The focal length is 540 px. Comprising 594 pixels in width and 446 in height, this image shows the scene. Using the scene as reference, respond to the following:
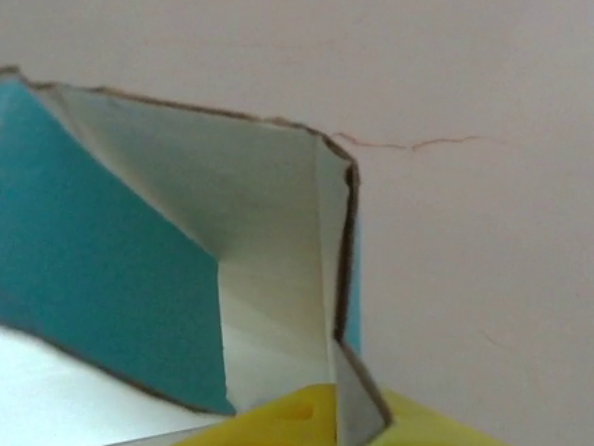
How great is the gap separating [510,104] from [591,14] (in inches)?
2.00

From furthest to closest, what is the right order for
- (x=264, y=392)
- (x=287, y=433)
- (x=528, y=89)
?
(x=528, y=89) → (x=264, y=392) → (x=287, y=433)

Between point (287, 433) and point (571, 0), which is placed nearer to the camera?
point (287, 433)

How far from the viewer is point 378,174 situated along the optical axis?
178 mm

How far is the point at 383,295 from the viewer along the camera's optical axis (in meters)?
0.17

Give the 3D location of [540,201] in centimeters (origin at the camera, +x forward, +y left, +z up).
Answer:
(17.5, -8.2, 0.7)

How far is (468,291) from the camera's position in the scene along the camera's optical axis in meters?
0.17

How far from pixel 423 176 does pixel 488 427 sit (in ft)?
0.27

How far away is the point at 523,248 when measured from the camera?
0.563 ft

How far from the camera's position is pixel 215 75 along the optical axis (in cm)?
18.7

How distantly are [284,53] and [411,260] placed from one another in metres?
0.08

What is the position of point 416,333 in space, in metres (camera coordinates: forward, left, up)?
(0.166, -0.038, -0.035)

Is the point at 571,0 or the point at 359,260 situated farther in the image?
the point at 571,0

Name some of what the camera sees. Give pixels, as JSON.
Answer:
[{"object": "paper box", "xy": [65, 249]}]

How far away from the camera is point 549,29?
18.9 centimetres

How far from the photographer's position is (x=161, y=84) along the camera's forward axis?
18.6 centimetres

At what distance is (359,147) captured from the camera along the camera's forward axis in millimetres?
180

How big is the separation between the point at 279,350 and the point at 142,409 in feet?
0.14
